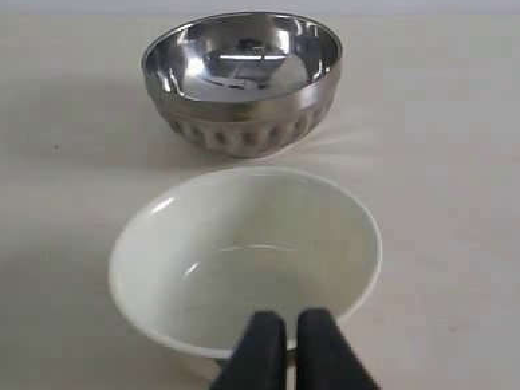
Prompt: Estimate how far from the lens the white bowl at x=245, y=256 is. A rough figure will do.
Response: 38 cm.

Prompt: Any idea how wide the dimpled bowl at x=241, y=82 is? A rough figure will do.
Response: 12 cm.

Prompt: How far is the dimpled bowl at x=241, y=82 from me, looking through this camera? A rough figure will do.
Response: 49 cm.

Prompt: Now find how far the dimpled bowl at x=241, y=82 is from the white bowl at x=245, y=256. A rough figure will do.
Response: 17 cm.

